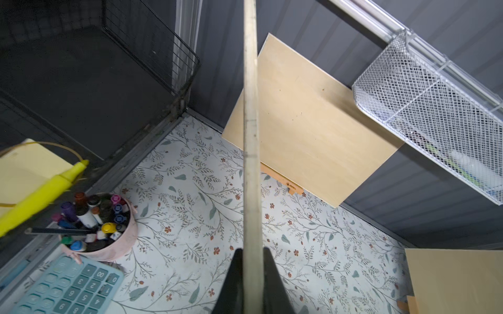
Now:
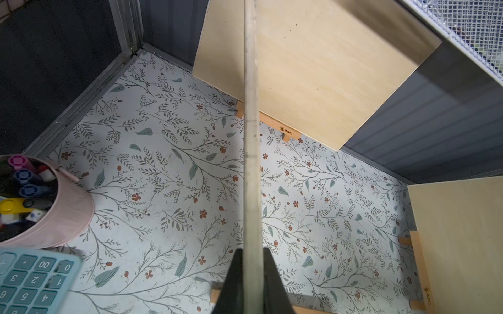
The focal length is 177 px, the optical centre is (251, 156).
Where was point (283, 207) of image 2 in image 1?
[285, 254]
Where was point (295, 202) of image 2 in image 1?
[296, 250]
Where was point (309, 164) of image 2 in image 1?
[310, 217]
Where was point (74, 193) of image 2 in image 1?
[134, 222]
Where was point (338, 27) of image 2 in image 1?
[332, 117]
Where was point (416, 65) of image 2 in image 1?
[395, 148]
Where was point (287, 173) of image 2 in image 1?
[290, 222]
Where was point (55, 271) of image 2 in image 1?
[106, 281]
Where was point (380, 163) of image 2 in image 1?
[380, 223]
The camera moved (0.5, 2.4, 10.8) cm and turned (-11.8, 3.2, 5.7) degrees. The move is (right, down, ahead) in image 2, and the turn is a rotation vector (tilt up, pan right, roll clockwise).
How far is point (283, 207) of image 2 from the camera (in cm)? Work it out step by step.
Same point in image 1: (285, 254)
Lens distortion: small, but non-square pixels can throw off triangulation
Estimated depth ≈ 44.2 cm
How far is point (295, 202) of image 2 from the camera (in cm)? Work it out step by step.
Same point in image 1: (296, 250)
Lens distortion: small, but non-square pixels can throw off triangulation
Estimated depth ≈ 46.1 cm
